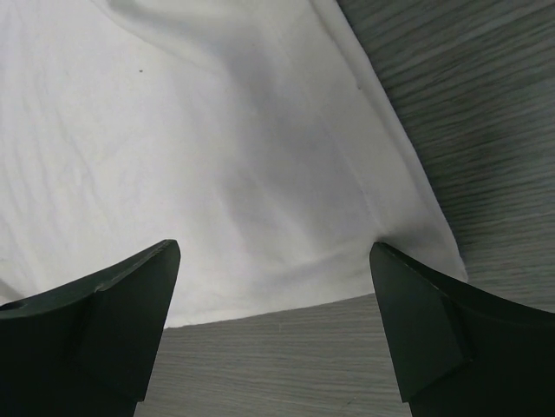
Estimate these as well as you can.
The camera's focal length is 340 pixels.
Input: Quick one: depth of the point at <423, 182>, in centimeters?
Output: Around 13 centimeters
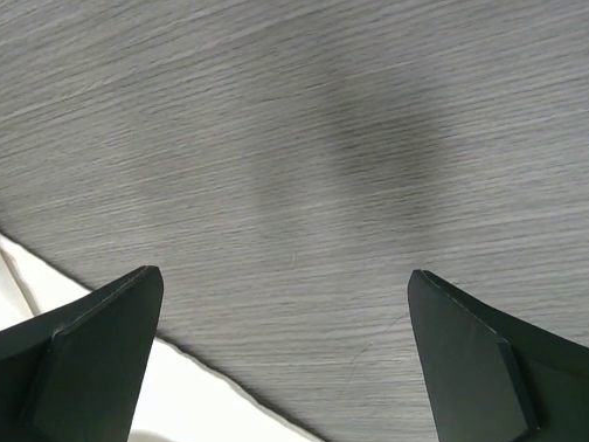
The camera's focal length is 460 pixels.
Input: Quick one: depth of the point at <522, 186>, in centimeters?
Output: Around 19 centimeters
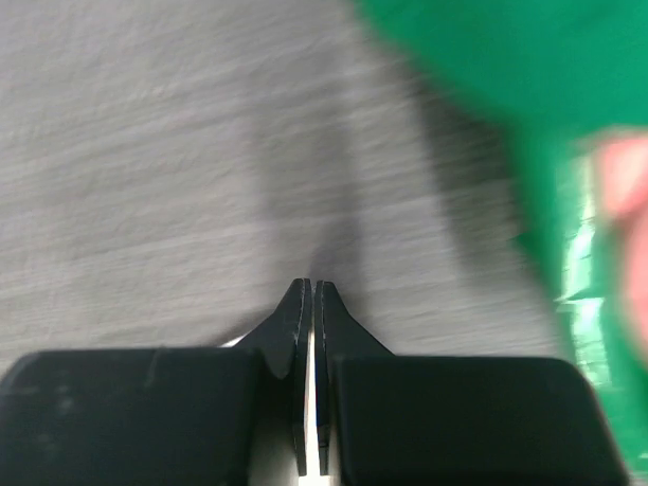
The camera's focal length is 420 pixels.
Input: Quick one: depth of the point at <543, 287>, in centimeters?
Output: Around 15 centimeters
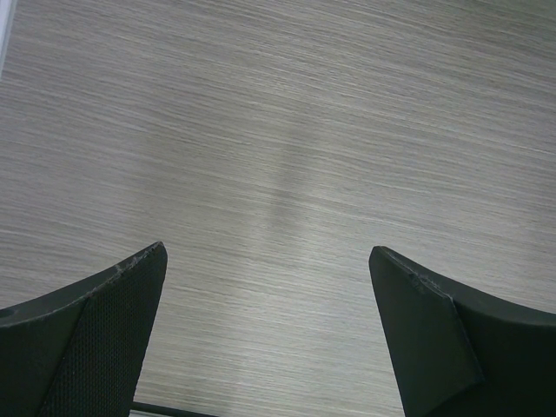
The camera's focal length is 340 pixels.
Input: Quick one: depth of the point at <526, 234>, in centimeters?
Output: Around 35 centimeters
